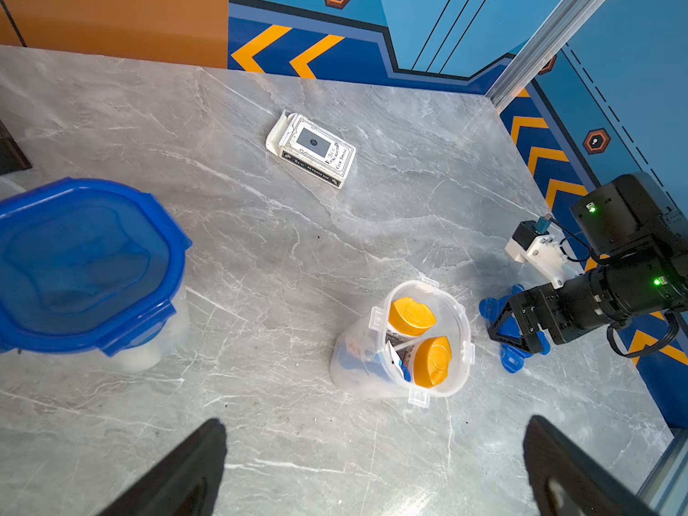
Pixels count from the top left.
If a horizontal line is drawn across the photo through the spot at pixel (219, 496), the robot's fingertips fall above it.
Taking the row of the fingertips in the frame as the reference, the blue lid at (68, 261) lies above it.
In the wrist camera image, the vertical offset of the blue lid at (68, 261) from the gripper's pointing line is 2 cm up.
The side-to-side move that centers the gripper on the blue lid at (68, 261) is 15 cm to the left.
